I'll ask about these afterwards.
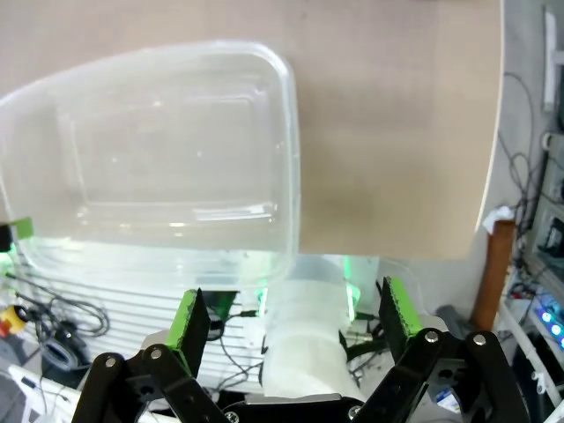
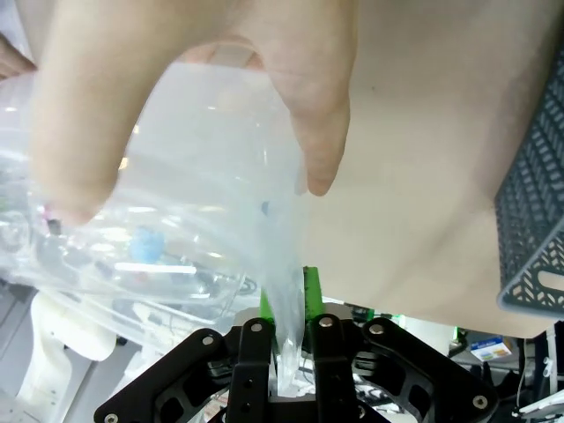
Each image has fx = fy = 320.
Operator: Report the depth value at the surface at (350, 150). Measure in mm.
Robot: 321 mm
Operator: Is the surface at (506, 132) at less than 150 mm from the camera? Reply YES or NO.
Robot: NO
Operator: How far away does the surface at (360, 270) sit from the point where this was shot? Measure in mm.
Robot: 467 mm
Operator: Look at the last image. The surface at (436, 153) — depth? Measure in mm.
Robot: 289 mm
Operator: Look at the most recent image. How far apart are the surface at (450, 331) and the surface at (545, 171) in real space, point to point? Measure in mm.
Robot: 549 mm
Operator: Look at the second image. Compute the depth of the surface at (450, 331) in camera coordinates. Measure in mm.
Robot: 624 mm
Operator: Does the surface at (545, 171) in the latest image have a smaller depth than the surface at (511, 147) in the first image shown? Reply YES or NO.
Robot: YES
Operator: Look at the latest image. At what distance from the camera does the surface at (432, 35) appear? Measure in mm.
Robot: 210 mm
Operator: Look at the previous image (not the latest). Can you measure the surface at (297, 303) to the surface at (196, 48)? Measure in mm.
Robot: 350 mm
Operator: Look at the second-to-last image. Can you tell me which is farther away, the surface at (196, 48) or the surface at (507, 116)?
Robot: the surface at (507, 116)
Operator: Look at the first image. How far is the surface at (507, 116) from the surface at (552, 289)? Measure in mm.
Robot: 763 mm
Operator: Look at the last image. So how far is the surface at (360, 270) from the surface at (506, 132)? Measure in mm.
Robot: 290 mm
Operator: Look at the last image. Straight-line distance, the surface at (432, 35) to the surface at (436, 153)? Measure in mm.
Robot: 120 mm
